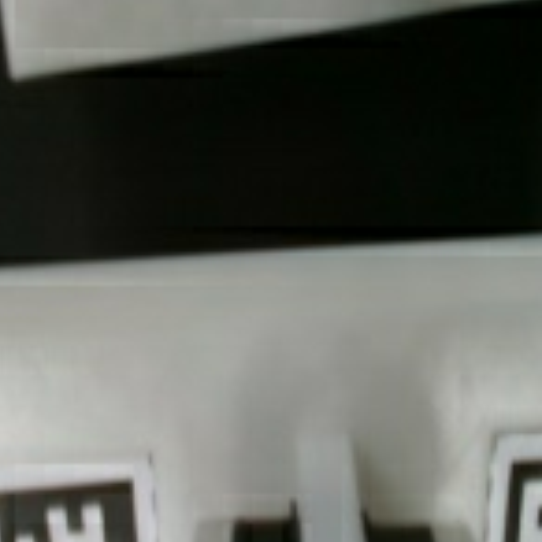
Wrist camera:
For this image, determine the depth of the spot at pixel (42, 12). Roughly 10.4 centimeters.
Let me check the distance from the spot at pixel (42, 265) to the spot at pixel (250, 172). ~4.6 centimeters
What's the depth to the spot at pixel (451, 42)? Roughly 11.7 centimeters.
